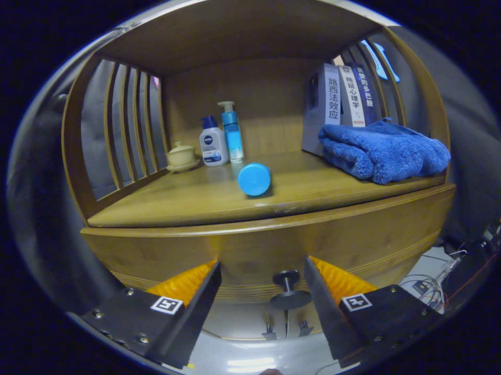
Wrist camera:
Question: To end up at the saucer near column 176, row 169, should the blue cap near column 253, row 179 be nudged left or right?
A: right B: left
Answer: B

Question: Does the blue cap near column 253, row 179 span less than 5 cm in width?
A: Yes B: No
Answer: A

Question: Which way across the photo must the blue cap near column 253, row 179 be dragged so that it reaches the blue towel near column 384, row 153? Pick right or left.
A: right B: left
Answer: A

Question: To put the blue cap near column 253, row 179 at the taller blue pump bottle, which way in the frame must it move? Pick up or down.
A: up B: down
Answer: A

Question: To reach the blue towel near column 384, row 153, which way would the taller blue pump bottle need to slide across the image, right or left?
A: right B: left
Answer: A

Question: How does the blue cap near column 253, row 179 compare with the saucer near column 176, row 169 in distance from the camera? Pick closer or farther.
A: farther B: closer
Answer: B

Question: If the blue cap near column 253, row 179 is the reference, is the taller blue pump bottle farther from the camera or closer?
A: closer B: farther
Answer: B

